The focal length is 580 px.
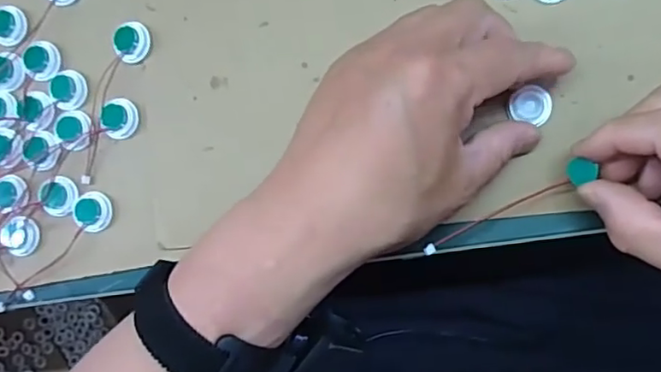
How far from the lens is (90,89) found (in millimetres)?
358

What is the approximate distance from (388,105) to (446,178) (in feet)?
0.138

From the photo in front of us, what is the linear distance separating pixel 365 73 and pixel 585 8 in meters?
0.139

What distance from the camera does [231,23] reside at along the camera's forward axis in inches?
13.60

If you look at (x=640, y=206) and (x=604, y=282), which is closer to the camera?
(x=640, y=206)

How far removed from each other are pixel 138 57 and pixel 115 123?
0.040 metres

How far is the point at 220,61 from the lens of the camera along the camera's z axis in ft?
1.131

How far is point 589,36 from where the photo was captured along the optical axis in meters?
0.304

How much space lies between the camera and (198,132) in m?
0.342

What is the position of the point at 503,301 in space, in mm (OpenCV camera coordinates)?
(137, 91, 445)

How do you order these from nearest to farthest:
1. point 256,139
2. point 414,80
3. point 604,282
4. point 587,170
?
point 414,80
point 587,170
point 256,139
point 604,282

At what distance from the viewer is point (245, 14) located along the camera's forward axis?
344 mm

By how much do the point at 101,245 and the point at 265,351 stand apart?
13.8 cm

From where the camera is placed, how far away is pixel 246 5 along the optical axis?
1.129ft

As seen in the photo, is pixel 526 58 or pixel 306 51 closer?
pixel 526 58

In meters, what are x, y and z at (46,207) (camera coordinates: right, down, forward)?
(-0.163, 0.014, 0.357)

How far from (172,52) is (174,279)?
5.64 inches

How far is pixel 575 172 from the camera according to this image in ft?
0.928

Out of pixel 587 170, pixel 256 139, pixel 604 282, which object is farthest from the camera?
pixel 604 282

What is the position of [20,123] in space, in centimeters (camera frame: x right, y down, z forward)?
(-17.8, -3.5, 36.2)

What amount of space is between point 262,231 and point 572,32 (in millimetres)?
196

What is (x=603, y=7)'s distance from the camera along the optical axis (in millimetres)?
304
